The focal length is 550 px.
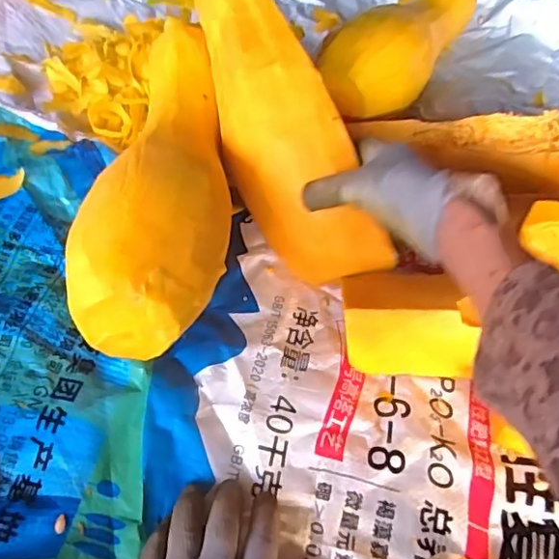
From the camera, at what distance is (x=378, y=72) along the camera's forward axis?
0.577m

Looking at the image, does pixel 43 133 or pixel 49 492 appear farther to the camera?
pixel 43 133

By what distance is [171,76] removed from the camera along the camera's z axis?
57.4 cm

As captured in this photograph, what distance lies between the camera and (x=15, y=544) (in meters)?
0.361

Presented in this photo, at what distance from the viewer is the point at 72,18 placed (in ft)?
2.472

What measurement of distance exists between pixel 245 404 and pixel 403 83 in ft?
1.274

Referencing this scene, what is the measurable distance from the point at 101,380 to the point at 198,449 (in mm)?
96

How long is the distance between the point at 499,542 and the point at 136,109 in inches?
20.81

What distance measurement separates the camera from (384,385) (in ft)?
1.525

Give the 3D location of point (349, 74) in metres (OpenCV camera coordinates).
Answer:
(0.070, -0.204, 0.568)

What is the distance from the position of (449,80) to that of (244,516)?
597 millimetres

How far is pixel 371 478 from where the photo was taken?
1.334ft

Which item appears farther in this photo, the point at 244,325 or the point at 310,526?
the point at 244,325

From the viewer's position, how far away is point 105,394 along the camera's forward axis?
42.7 centimetres

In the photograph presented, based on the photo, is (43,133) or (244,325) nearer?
(244,325)

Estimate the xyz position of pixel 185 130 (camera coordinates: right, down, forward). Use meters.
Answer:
(-0.087, -0.138, 0.519)

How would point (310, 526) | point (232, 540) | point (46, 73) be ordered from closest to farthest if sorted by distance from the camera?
point (232, 540)
point (310, 526)
point (46, 73)

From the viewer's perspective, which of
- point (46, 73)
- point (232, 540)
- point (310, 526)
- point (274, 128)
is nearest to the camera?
point (232, 540)

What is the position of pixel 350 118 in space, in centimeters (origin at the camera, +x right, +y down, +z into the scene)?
(7.4, -16.7, 58.8)

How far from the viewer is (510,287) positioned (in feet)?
1.083

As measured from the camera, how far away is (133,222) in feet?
1.268

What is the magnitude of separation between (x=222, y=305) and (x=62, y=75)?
0.359 m

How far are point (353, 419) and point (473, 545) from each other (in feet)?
0.398
